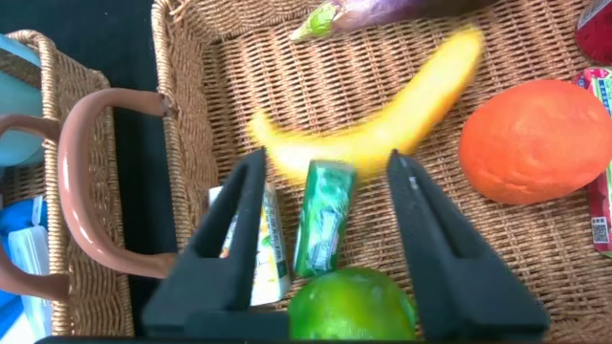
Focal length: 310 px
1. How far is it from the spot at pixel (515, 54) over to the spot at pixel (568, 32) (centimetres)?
Roughly 4.3 cm.
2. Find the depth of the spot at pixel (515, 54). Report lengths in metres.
Roughly 0.244 m.
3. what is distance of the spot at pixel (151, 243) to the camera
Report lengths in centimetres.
Roughly 26.3 cm.
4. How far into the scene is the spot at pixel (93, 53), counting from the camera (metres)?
Roughly 0.312 m.
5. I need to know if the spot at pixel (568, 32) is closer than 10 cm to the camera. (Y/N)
N.
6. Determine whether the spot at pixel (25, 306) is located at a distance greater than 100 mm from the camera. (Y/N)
Y.
